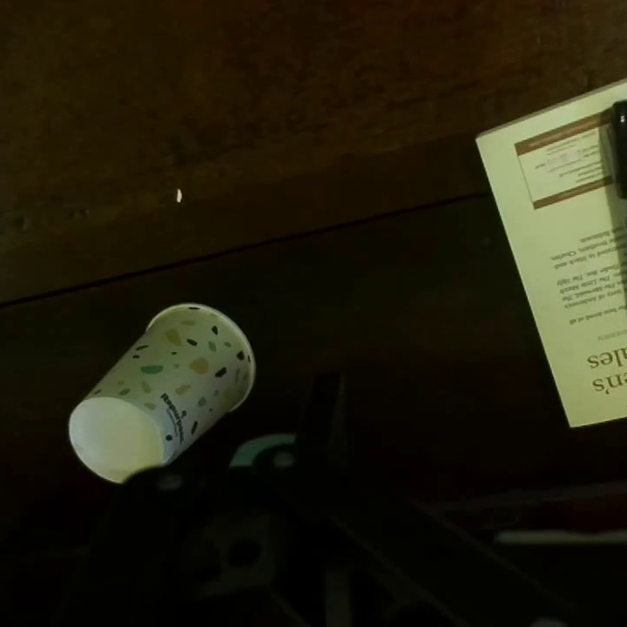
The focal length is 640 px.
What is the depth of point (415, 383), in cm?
45.6
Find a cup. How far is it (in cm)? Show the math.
Position in the image: (177, 381)
Opposite edges: (89, 468), (234, 323)
Size in pixels = √((234 - 89)² + (468 - 323)²) = 205 px
True size ≈ 13.3 cm
Distance = focal length × true size / size in pixels = 640 × 13.3 / 205 = 41.5 cm
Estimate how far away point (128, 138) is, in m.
0.427
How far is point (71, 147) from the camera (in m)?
0.436
